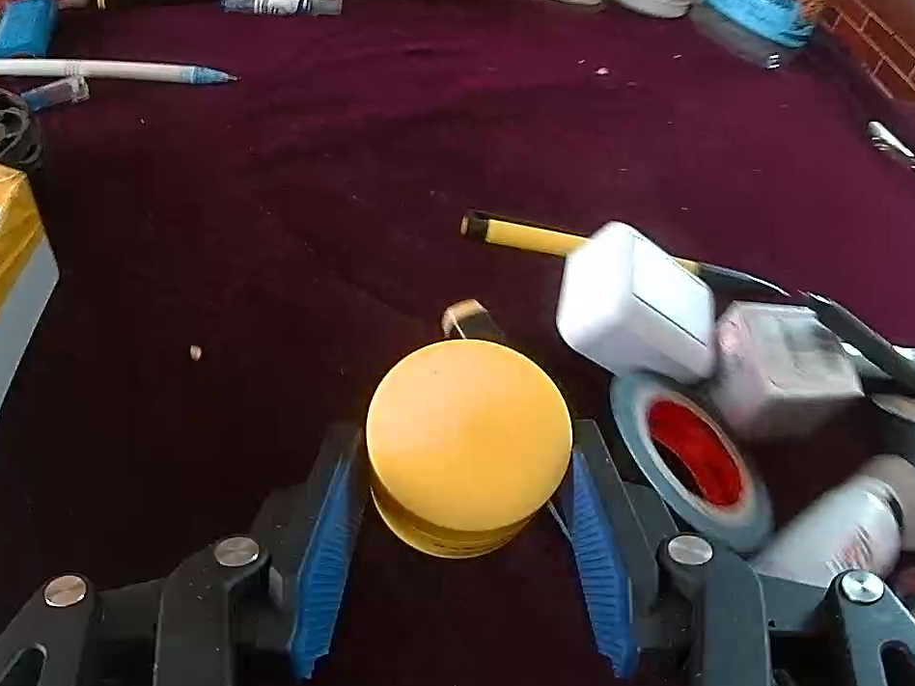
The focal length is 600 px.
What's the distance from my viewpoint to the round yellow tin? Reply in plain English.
Measured from the camera, the round yellow tin is 107 mm away.
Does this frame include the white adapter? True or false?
true
